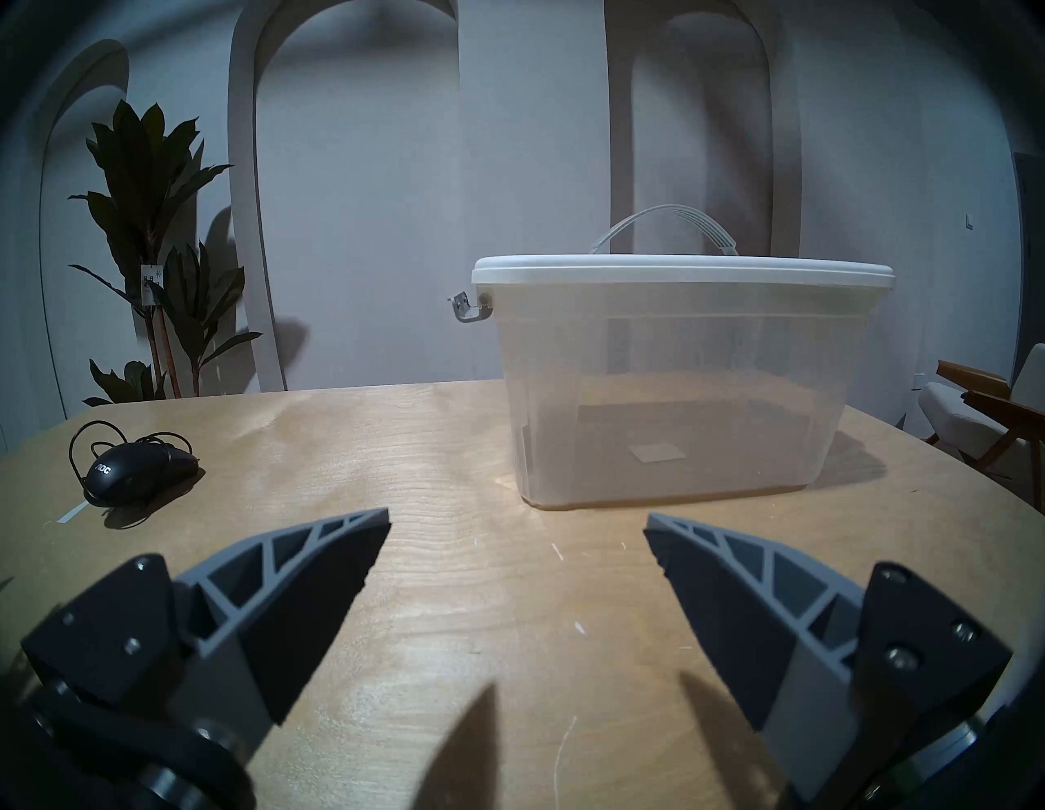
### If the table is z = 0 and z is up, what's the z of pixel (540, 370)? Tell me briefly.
It's 10.2 cm up.

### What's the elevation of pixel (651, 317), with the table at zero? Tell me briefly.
Its height is 13.4 cm.

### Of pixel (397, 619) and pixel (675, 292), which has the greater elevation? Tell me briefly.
It's pixel (675, 292).

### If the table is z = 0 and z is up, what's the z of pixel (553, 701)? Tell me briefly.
It's 0.0 cm up.

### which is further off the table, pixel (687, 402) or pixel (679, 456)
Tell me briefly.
It's pixel (687, 402).

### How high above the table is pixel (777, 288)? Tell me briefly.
It's 15.1 cm up.

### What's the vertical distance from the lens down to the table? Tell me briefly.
It's 16.3 cm up.

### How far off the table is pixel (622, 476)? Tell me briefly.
Its height is 1.9 cm.

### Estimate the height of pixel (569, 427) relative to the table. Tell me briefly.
It's 6.1 cm up.

